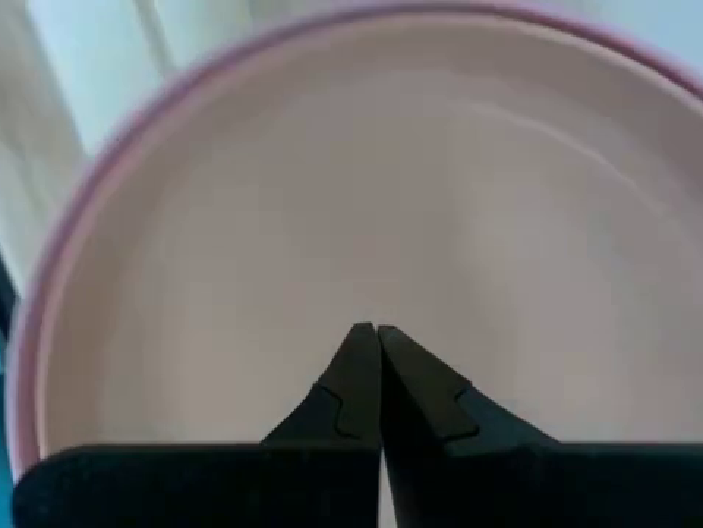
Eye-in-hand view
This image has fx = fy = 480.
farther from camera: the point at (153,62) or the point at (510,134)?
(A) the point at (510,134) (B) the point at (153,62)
(B)
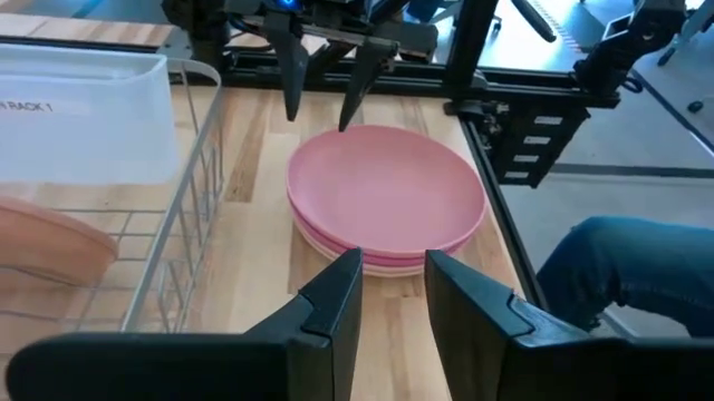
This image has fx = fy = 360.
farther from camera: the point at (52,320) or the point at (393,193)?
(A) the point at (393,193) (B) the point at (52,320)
(A)
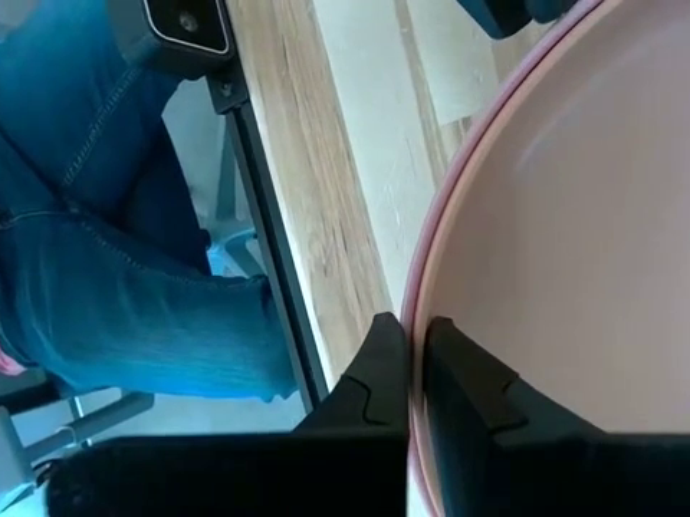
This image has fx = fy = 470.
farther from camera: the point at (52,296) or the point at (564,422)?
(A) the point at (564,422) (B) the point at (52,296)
(B)
